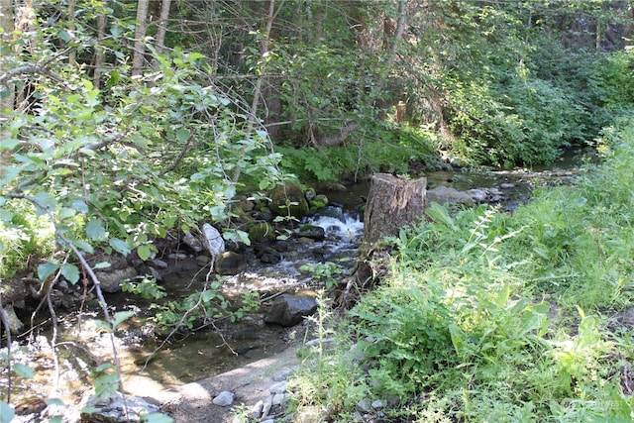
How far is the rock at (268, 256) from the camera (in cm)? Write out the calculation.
Edges: (258, 256), (281, 256)
Actual size: about 36.0 cm
Size in the image = 281 - 258 = 23 px
Focal length: about 540 px
Depth = focal length * actual size / size in the image = 540 * 36.0 / 23 = 845.2 cm
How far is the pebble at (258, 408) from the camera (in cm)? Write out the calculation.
Edges: (261, 400), (255, 419)
Actual size: about 14.3 cm
Size in the image = sqrt((261 - 255)^2 + (419 - 400)^2) = 20 px
Depth = focal length * actual size / size in the image = 540 * 14.3 / 20 = 386.1 cm
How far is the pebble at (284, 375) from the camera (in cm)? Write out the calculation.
Edges: (273, 380), (292, 370)
Actual size: about 17.2 cm
Size in the image = sqrt((292 - 273)^2 + (380 - 370)^2) = 21 px
Depth = focal length * actual size / size in the image = 540 * 17.2 / 21 = 442.3 cm
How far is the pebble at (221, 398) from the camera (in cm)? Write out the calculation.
Edges: (212, 400), (234, 400)
Actual size: about 17.2 cm
Size in the image = 234 - 212 = 22 px
Depth = focal length * actual size / size in the image = 540 * 17.2 / 22 = 422.2 cm
